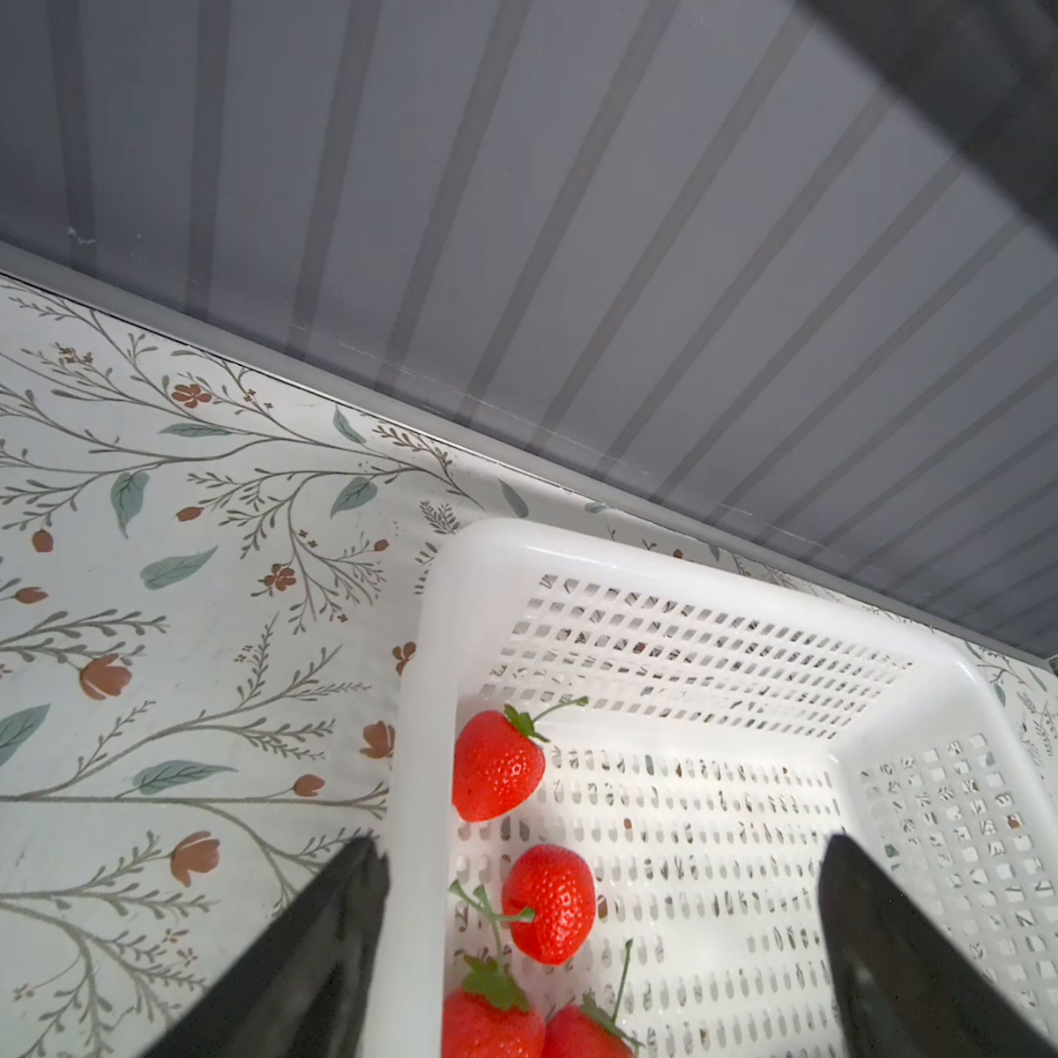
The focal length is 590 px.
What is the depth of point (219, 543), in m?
0.277
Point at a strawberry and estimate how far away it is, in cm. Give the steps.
Pixel: (547, 887)
Edges: (506, 880), (592, 926)
Apparent size = √((592 − 506)² + (926 − 880)²) = 98 px
True size ≈ 3.8 cm
Distance from the camera = focal length × true size ÷ apparent size = 590 × 3.8 ÷ 98 = 22.9 cm
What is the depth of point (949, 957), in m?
0.069
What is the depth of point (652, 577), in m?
0.253
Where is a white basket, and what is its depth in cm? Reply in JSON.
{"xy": [783, 718], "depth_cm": 35.5}
